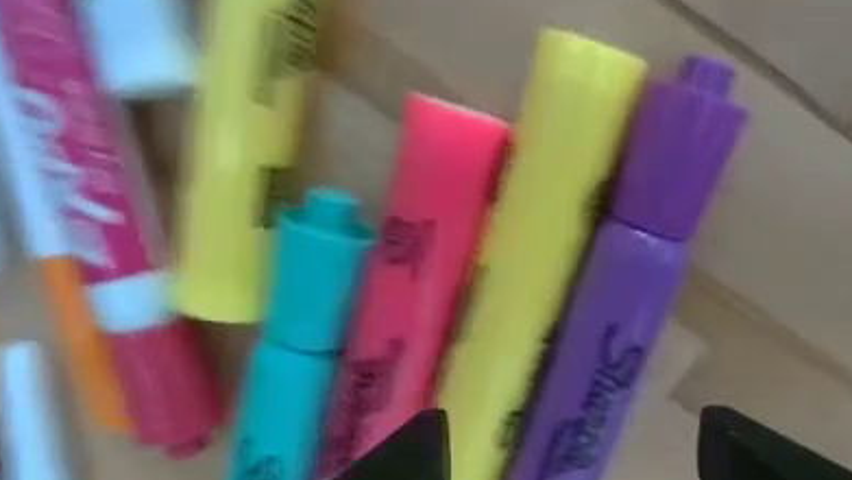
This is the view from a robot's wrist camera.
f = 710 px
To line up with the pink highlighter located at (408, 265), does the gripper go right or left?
Left
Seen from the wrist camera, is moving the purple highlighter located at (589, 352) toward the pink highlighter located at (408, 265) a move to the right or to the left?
Left
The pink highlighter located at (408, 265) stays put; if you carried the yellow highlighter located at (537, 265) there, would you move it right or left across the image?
Left
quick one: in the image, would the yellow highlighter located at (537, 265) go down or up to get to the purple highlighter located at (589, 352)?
Down
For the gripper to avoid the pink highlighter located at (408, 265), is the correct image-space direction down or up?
Down
